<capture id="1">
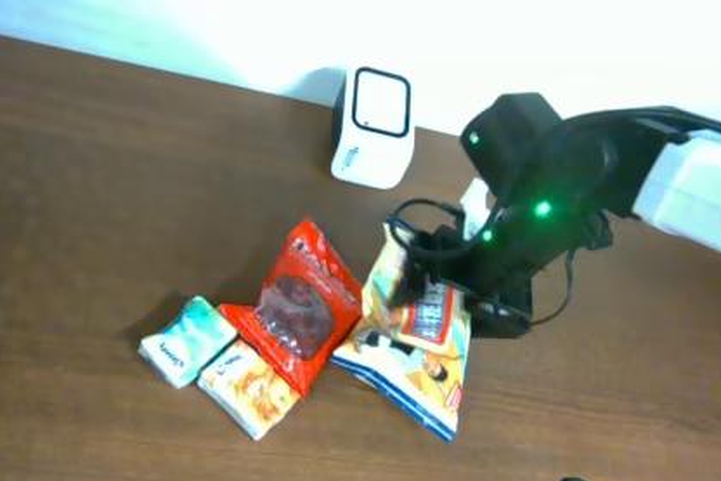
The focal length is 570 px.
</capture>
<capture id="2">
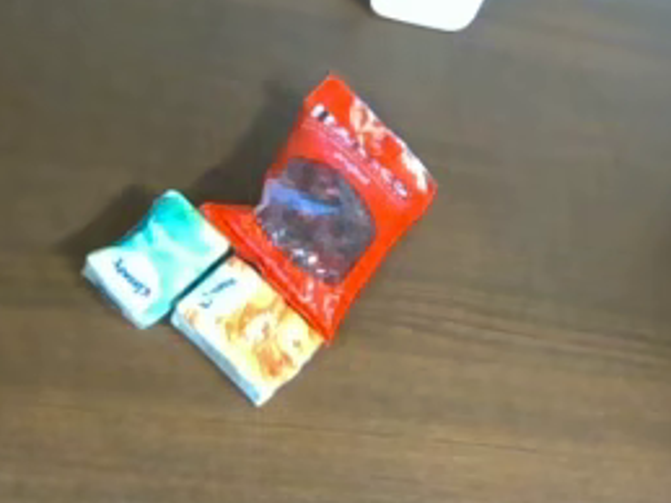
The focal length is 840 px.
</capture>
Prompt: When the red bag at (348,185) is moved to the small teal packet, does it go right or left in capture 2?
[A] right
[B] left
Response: [B] left

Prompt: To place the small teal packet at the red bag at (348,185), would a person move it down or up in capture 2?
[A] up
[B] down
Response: [A] up

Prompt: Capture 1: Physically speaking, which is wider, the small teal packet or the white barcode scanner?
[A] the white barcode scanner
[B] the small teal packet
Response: [A] the white barcode scanner

